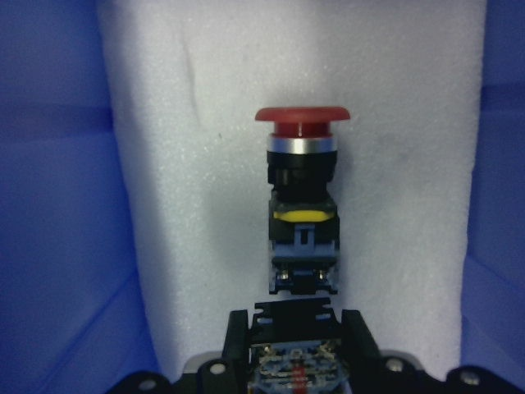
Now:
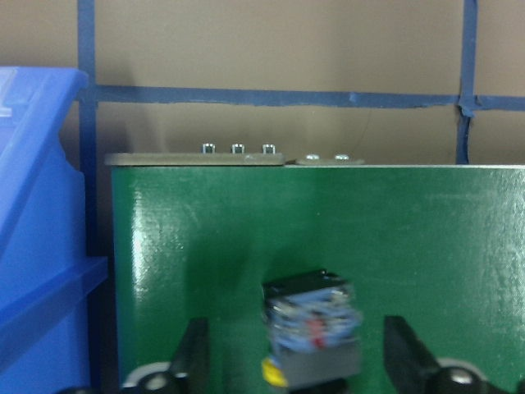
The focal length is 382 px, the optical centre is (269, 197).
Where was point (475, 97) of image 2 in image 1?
out of view
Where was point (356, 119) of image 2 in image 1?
out of view
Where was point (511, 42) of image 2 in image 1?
out of view
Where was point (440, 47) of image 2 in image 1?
out of view
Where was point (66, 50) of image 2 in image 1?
out of view
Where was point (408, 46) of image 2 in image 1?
out of view
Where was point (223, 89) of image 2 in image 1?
out of view
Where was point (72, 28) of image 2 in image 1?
out of view
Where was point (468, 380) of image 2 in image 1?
on the gripper
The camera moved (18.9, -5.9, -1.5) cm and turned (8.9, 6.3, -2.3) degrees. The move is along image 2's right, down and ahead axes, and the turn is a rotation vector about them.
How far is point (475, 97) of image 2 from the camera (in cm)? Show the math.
Same point in image 1: out of view, so can't triangulate
Depth by eye: about 26.7 cm
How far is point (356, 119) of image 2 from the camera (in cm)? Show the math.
Same point in image 1: out of view, so can't triangulate
Depth by eye: about 25.9 cm
